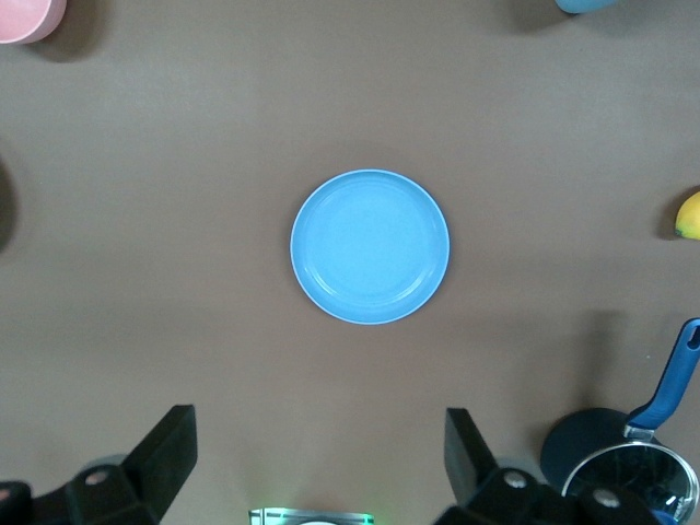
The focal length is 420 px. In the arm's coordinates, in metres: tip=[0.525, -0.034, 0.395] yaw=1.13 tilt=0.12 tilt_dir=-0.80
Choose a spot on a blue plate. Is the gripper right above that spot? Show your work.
Blue plate: pixel (370, 237)
Going straight down, the gripper lands at: (353, 242)
Error right in the picture: about 0.021 m
Error up in the picture: about 0.007 m
Picture right, in the arm's axes = (cos(yaw), sin(yaw)) = (cos(1.13), sin(1.13)) = (0.427, 0.904)
Picture up, in the arm's axes = (-sin(yaw), cos(yaw)) = (-0.904, 0.427)
Move = error right * picture right + error up * picture up = 0.021 * (0.427, 0.904) + 0.007 * (-0.904, 0.427) = (0.003, 0.022) m
Goal = tip + move = (0.525, -0.034) + (0.003, 0.022) = (0.528, -0.012) m
Distance to move = sqrt(0.003^2 + 0.022^2) = 0.022 m
Lined up (within 0.02 m)? 0.022 >= 0.02, so no
